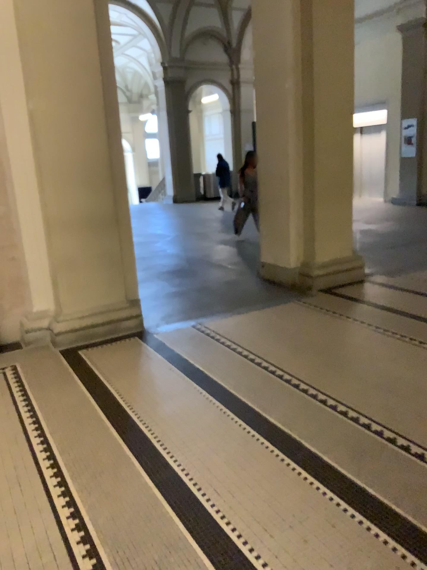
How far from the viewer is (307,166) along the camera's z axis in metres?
4.94

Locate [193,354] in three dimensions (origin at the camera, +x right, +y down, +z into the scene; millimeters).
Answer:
(-155, 523, 3543)

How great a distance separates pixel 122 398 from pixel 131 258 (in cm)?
161

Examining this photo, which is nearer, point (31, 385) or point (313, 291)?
point (31, 385)

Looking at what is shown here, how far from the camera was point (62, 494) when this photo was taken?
2076 millimetres

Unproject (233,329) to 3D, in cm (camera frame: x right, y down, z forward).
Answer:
(16, 39, 400)

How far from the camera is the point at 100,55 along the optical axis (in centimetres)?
370

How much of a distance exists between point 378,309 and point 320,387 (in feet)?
5.32

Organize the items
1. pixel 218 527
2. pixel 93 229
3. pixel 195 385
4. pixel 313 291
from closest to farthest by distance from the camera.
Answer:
pixel 218 527 → pixel 195 385 → pixel 93 229 → pixel 313 291

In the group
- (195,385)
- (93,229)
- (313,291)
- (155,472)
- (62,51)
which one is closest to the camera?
(155,472)

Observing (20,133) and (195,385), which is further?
(20,133)

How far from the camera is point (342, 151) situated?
4.95 m

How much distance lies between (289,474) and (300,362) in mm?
1200

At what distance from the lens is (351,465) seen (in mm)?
2146

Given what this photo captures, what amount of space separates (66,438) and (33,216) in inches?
78.7

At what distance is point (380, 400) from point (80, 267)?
97.2 inches

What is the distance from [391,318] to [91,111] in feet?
9.63

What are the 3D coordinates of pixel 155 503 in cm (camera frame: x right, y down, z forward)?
(-24, 91, 198)

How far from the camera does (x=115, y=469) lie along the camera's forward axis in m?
2.22

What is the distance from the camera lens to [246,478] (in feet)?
6.90

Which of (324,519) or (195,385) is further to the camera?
(195,385)

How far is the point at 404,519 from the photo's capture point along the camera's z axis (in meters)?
1.81

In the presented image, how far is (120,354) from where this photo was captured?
11.9ft
